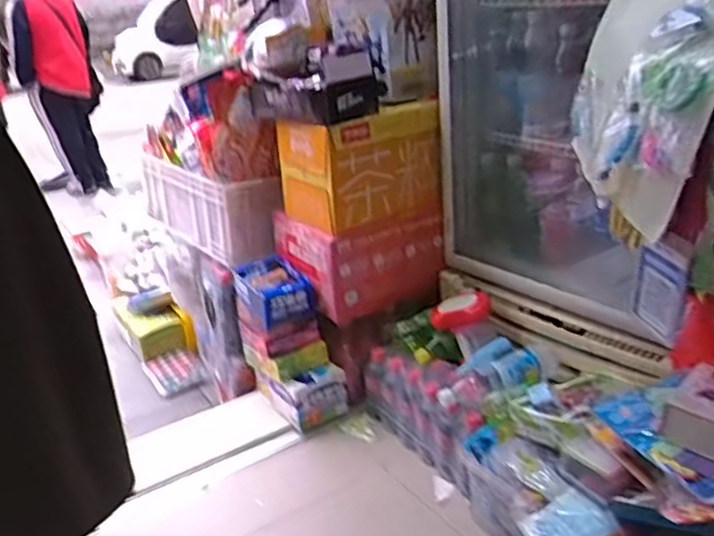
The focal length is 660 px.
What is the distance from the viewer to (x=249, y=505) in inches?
46.81

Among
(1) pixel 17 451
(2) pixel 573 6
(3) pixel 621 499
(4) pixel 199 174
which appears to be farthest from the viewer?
(4) pixel 199 174

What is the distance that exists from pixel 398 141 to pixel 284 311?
41.2cm

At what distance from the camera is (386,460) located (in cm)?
127.6

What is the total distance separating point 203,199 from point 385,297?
0.48 m

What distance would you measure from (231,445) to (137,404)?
491mm

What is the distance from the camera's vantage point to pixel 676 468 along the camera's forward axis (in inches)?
32.76

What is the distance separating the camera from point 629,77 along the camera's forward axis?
753 millimetres

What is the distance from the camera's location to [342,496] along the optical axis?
1.18 meters

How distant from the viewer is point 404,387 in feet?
4.20

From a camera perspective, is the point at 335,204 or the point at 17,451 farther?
the point at 335,204

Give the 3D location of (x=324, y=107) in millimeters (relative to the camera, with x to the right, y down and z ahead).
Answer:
(-62, -297, 1230)

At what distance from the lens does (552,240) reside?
4.307 feet

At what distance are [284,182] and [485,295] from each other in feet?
1.54

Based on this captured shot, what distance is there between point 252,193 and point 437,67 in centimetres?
46.7

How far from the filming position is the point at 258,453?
1.32 meters

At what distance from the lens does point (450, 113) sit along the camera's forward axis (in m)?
1.34

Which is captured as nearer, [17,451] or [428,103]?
[17,451]

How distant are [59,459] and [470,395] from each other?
2.266 feet

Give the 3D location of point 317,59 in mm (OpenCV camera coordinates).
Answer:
(-80, -419, 1337)

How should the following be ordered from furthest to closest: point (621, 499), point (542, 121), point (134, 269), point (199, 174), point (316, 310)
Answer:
point (134, 269), point (199, 174), point (316, 310), point (542, 121), point (621, 499)

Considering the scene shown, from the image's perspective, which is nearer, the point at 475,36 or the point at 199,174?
the point at 475,36

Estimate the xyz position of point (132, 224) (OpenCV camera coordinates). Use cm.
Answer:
(-91.0, -17.5, 263.3)
